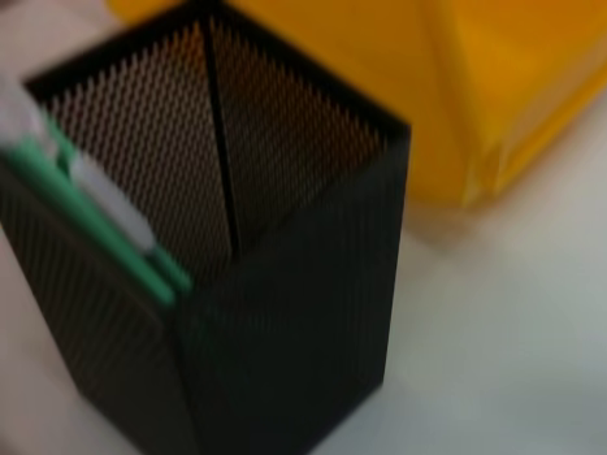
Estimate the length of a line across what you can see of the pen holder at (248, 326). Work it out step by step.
Physical span ≈ 13.2 cm
Opposite edges: (47, 69), (376, 387)
Span in the image = sqrt((376 - 47)^2 + (387 - 69)^2) = 458 px
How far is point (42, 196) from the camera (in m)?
0.162
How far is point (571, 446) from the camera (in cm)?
26.0
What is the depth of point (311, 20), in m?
0.273
